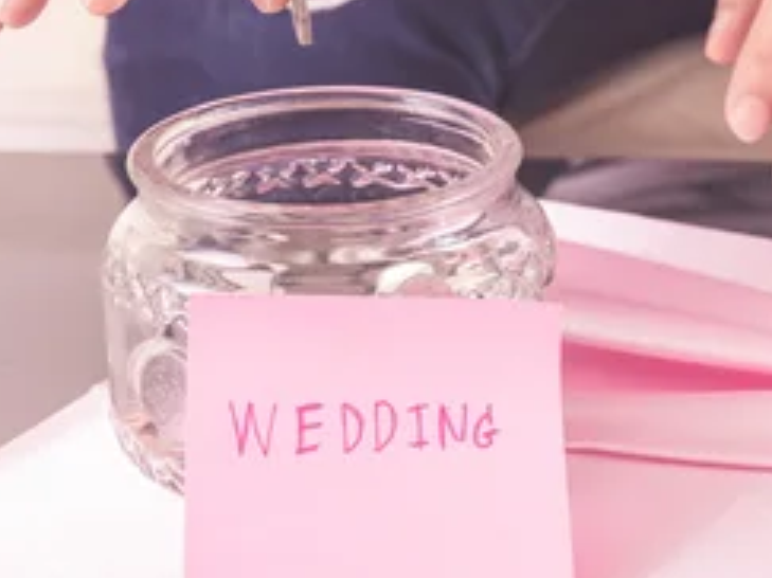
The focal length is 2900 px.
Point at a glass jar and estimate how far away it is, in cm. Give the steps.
Location: (303, 227)
Edges: (106, 303), (519, 144)
Size in pixels = √((519 - 106)² + (303 - 144)²) = 443 px
Actual size ≈ 9.4 cm
Depth = focal length × actual size / size in pixels = 2900 × 9.4 / 443 = 61.5 cm
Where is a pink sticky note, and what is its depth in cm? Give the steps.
Location: (376, 474)
Edges: (192, 465), (567, 487)
Size in pixels = √((567 - 192)² + (487 - 465)²) = 376 px
Actual size ≈ 7.5 cm
Depth = focal length × actual size / size in pixels = 2900 × 7.5 / 376 = 57.8 cm
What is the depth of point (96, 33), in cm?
83.1
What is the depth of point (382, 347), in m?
0.58
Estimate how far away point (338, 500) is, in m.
0.57
